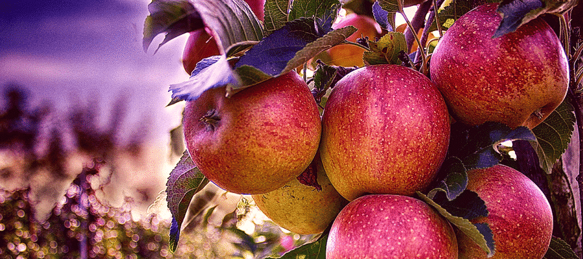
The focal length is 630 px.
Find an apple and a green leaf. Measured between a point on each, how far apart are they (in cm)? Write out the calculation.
Apple: at (500, 70), depth ≈ 34.5 cm
Green leaf: at (182, 192), depth ≈ 42.1 cm
Offset in the image plane ≈ 20.0 cm
Depth offset = 42.1 − 34.5 = 7.6 cm
Distance = √(offset in the image plane² + depth offset²) = √(20.0² + 7.6²) = 21.4 cm
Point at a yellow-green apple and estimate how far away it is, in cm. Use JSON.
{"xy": [254, 135], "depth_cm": 33.9}
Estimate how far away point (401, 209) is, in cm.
34.1
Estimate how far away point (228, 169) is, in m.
0.35
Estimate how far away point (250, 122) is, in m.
0.34
